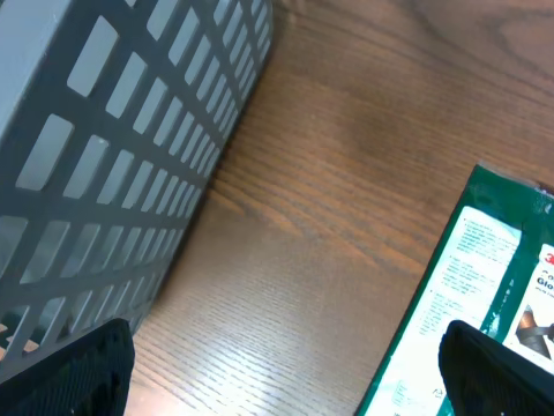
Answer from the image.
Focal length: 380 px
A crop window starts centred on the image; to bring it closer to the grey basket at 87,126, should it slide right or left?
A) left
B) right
A) left

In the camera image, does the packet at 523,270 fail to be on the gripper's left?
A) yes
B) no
A) yes

